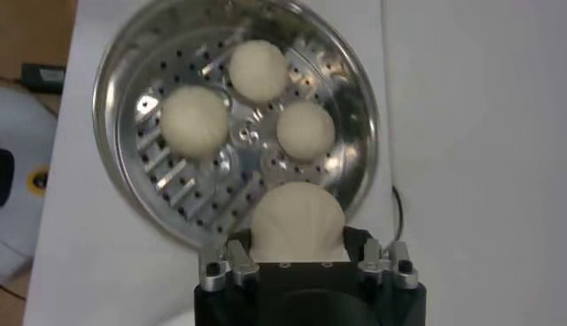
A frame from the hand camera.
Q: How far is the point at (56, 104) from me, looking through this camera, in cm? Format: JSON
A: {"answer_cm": 108.7}
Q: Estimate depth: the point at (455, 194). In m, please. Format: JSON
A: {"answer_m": 0.618}
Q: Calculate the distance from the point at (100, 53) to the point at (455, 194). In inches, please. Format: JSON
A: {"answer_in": 28.7}
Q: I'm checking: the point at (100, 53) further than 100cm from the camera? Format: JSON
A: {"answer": false}
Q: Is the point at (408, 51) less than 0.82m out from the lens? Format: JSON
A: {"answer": true}
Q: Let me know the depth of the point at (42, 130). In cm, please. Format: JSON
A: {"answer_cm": 86.7}
